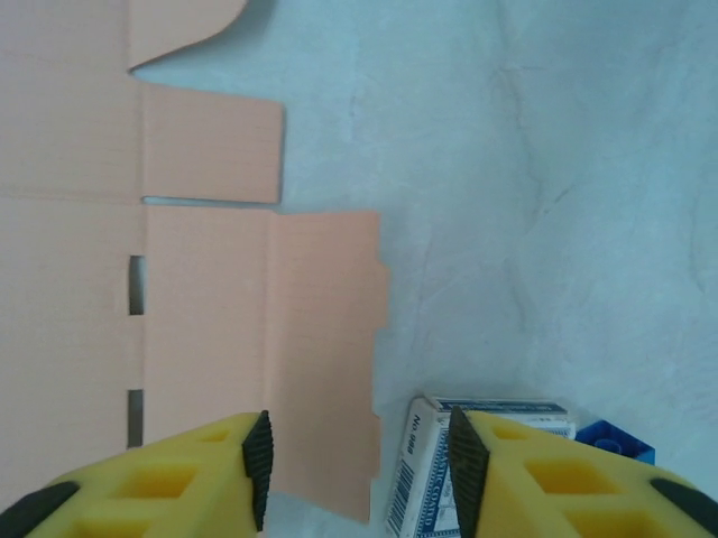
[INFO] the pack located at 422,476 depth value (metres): 0.19
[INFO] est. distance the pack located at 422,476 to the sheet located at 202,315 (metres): 0.12
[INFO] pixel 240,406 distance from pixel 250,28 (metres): 0.14
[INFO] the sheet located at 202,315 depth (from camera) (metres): 0.16
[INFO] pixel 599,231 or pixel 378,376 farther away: pixel 599,231
